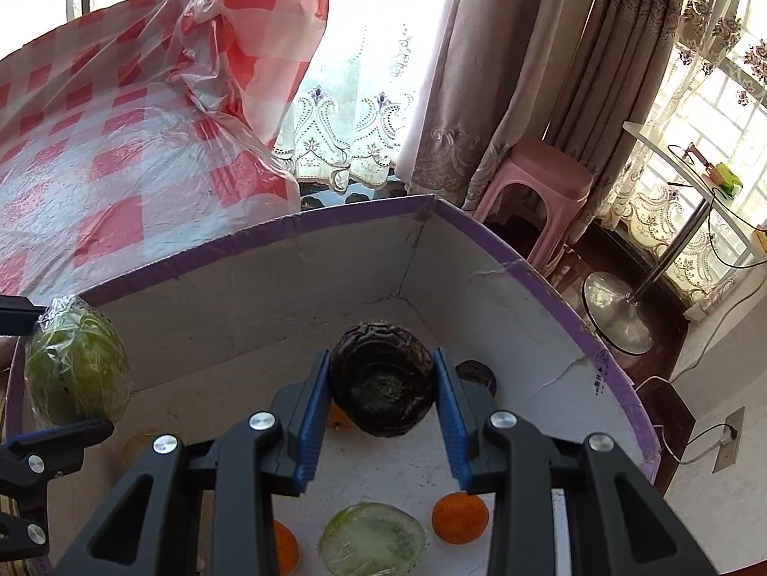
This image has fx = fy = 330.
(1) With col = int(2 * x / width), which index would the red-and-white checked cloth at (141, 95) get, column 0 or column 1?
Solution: column 0
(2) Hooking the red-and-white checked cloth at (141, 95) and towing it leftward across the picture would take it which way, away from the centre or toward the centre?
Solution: away from the centre
